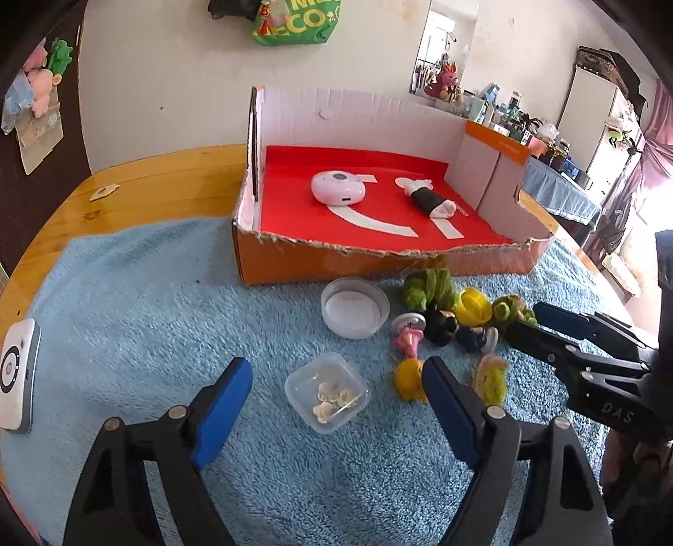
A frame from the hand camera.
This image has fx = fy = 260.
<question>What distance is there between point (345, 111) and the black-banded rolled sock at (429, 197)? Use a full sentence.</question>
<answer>Going straight from point (345, 111) to the black-banded rolled sock at (429, 197) covers 14.7 centimeters.</answer>
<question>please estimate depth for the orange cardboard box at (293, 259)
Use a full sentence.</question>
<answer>In camera coordinates, the orange cardboard box at (293, 259) has a depth of 14.2 centimeters.</answer>
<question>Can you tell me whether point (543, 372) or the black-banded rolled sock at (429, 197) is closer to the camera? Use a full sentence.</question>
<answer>Of point (543, 372) and the black-banded rolled sock at (429, 197), the camera is closer to point (543, 372).</answer>
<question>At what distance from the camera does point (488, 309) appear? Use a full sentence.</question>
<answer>From where the picture was taken, point (488, 309) is about 16.3 centimeters away.</answer>
